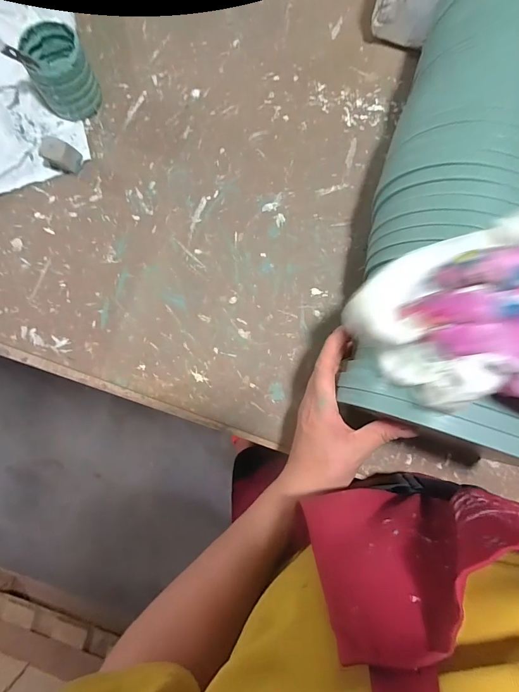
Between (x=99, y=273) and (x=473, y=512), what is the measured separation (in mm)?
407

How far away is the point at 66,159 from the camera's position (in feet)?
1.328

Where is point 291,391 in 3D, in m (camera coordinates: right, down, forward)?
(0.035, 0.049, 0.389)

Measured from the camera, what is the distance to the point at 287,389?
0.389 metres

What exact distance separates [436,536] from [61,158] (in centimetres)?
49.8

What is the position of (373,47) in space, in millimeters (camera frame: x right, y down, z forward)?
(140, -364, 440)

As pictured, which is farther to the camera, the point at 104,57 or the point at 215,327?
the point at 104,57

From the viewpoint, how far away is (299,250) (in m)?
0.410

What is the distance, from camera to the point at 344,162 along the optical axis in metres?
0.423

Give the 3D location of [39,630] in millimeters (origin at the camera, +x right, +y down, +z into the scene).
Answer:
(-724, 936, 1186)

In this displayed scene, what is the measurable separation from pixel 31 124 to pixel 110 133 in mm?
91

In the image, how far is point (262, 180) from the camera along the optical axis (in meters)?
0.421

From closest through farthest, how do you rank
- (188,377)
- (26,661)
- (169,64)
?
(188,377) < (169,64) < (26,661)

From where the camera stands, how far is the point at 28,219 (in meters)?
0.419

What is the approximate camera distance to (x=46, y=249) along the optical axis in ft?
1.362

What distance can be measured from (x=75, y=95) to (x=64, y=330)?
257 millimetres

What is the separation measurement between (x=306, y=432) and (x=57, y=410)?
4.169 ft

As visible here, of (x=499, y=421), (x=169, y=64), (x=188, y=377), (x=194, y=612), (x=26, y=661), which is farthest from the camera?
(x=26, y=661)

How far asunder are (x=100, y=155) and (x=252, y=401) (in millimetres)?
341

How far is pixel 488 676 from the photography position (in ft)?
0.445

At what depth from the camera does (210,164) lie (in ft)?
1.392

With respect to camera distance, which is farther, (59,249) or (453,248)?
(59,249)

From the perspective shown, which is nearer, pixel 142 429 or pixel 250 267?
pixel 250 267
